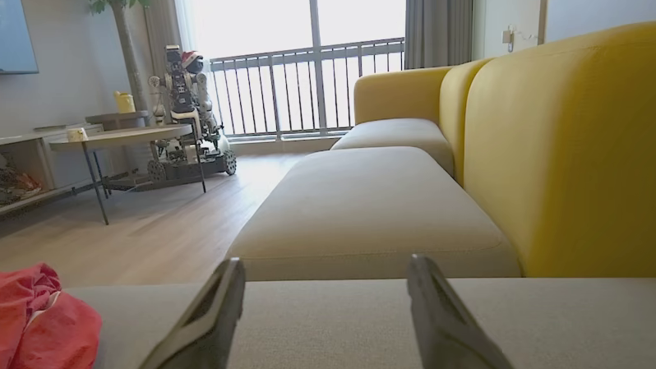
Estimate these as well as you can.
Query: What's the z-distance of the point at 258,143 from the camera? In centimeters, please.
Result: 416 centimeters.
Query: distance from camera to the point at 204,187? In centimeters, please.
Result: 281 centimeters.
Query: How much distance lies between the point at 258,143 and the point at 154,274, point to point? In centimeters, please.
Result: 277 centimeters.
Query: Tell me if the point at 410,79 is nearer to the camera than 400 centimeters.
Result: Yes.
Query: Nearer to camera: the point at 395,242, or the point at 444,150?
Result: The point at 395,242.
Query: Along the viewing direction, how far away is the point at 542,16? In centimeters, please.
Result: 175 centimeters.
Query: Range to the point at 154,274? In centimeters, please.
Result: 150 centimeters.
